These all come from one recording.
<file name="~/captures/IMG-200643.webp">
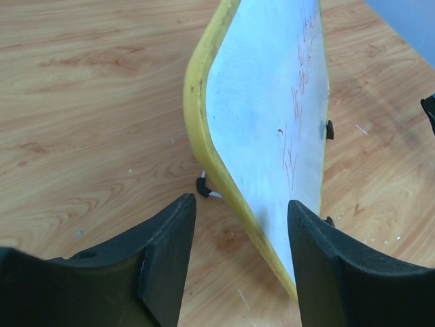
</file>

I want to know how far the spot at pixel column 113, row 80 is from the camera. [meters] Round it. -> 0.39
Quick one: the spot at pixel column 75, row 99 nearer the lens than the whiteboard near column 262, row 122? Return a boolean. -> false
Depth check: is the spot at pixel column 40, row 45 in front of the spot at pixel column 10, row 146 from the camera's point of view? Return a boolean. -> false
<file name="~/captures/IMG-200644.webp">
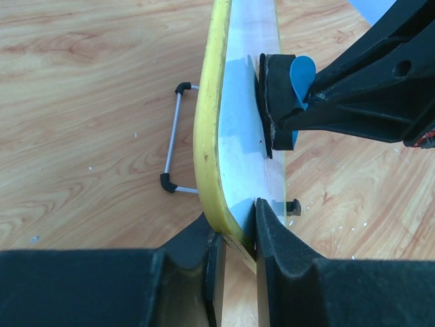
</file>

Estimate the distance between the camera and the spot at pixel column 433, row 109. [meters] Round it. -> 0.15
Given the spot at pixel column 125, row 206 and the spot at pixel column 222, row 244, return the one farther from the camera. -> spot at pixel column 125, row 206
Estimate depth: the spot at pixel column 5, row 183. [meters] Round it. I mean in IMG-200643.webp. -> 0.29
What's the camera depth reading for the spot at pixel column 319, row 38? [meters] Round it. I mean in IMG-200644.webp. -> 0.59
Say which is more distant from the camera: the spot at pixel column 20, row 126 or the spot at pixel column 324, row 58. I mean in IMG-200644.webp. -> spot at pixel column 324, row 58
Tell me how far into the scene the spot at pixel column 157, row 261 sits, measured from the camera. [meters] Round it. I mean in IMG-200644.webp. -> 0.04
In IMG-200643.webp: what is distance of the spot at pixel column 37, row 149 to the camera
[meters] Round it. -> 0.32
